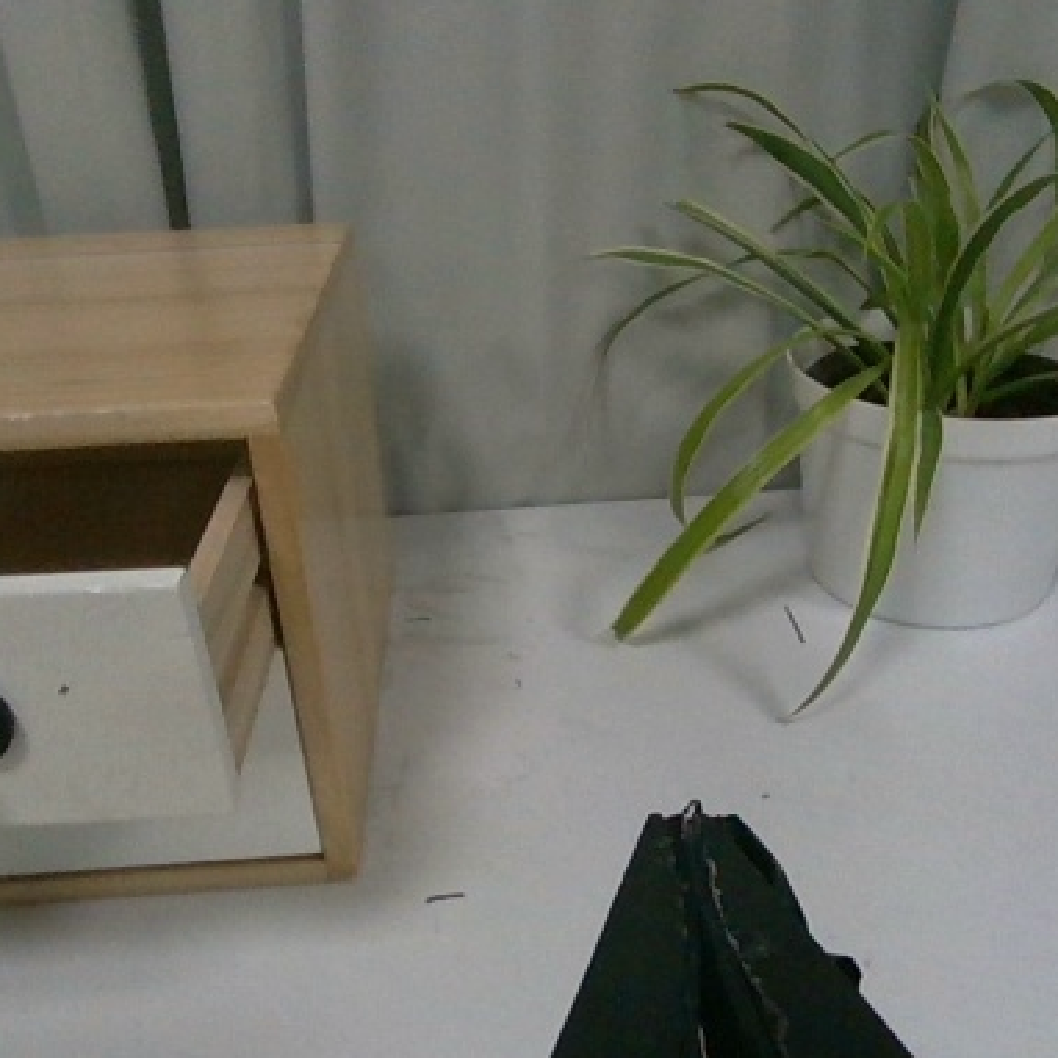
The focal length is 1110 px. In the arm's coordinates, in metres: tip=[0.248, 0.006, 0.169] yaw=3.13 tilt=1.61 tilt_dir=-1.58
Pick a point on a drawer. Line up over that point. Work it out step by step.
Drawer: at (78, 691)
Going straight down, the gripper lands: below the image
Offset right in the image ≈ -0.132 m
Offset up in the image ≈ 0.161 m
Image right, in the arm's axes = (cos(yaw), sin(yaw)) = (cos(3.13), sin(3.13)) = (-1.000, 0.012)
Image up, in the arm's axes = (-sin(yaw), cos(yaw)) = (-0.012, -1.000)
Move = offset right × image right + offset up × image up = -0.132 × (-1.000, 0.012) + 0.161 × (-0.012, -1.000) = (0.130, -0.163) m
Goal = tip + move = (0.248, 0.006) + (0.130, -0.163) = (0.378, -0.157) m
Length of the move = √(0.130² + (-0.163)²) = 0.208 m
Lined up before the move (within 0.02 m)? 0.208 ≥ 0.02, so no
